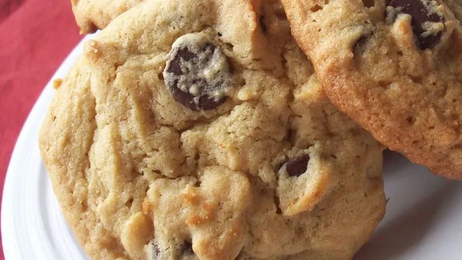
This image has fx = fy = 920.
| the chocolate chip at <197, 73> width (real) | 0.012 m |
| range to the chocolate chip at <197, 73> | 0.162 m |
| measured depth of the cookie at <210, 150> | 0.162 m |
